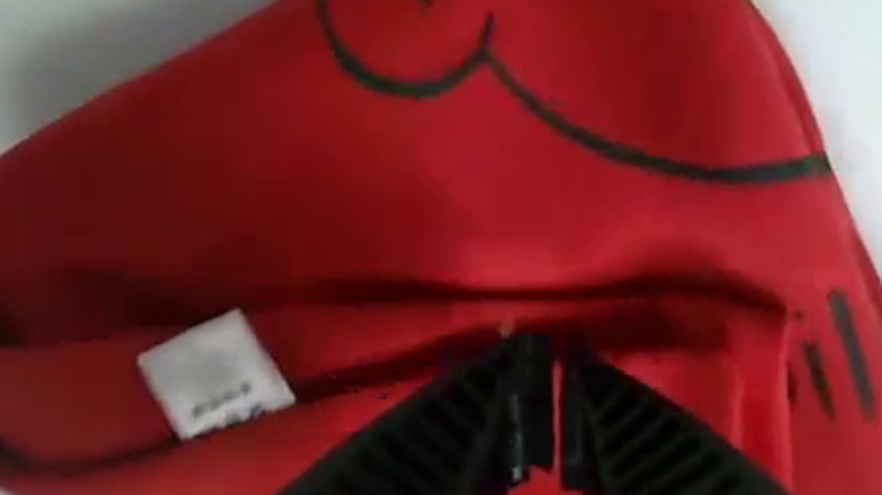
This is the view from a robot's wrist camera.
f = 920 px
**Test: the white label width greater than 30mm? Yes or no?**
No.

